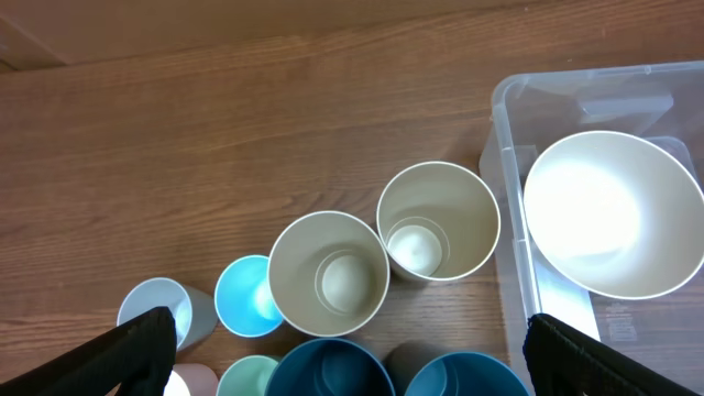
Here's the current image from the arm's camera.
Is the right half of the image free of the part of the container at (641,100)? no
From the point of view of a person staring straight into this camera, is the container at (641,100) toward their right or left? left
